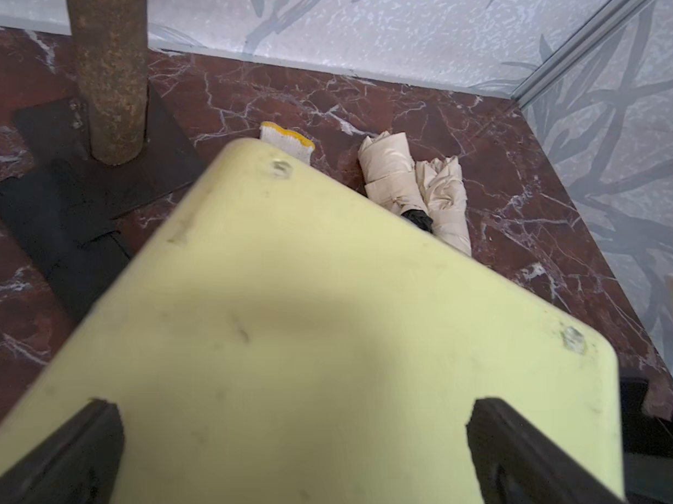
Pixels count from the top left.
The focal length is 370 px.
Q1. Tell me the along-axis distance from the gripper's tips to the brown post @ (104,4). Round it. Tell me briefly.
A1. Approximately 8 inches.

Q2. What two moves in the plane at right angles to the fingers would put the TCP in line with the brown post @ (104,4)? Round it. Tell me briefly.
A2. Shift it 5 inches to the left and 4 inches up.

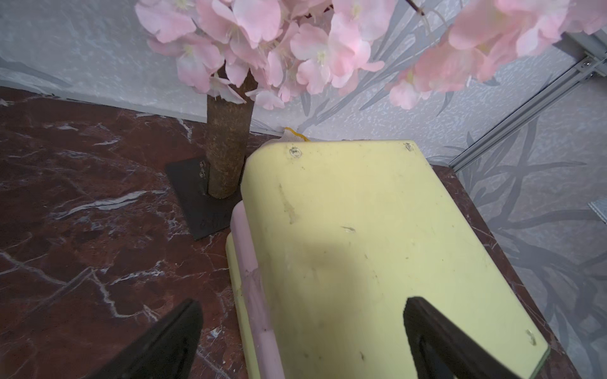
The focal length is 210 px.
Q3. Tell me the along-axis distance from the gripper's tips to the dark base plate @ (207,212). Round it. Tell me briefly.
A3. Approximately 9 inches.

